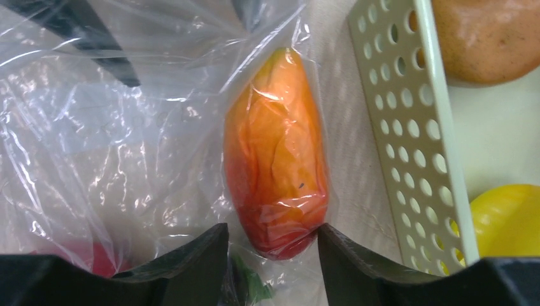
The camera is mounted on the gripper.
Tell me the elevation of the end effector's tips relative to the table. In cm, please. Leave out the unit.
4.0

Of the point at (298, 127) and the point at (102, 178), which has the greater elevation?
point at (298, 127)

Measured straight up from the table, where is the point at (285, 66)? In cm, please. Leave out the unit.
4.7

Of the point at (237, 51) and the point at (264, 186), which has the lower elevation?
point at (237, 51)

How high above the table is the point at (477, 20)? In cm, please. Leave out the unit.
5.1

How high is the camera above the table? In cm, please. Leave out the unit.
18.0

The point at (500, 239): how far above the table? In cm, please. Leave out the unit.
4.0

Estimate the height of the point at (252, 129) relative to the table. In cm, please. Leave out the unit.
5.2

